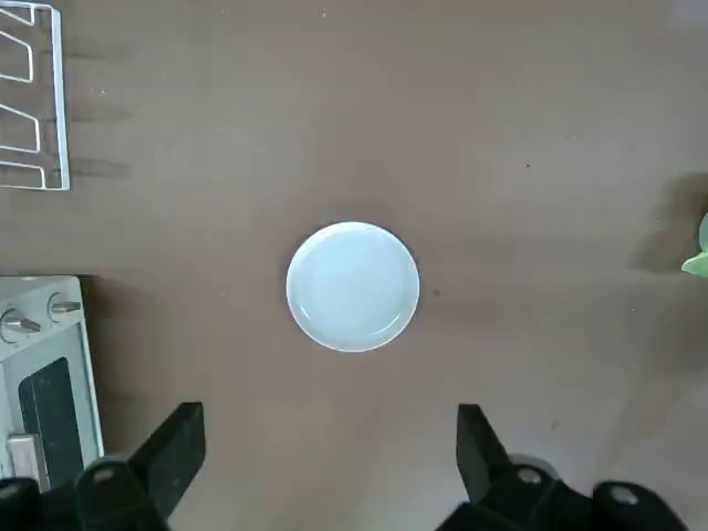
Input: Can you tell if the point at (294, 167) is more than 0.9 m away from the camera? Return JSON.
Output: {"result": false}
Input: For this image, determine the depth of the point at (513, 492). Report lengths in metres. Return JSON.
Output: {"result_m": 0.090}
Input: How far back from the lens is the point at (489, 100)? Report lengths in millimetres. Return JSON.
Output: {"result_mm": 573}
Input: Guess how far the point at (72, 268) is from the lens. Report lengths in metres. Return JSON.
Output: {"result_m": 0.607}
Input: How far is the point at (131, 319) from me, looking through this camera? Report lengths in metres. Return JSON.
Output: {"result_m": 0.623}
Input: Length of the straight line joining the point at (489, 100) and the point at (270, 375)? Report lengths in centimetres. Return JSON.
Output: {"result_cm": 49.8}
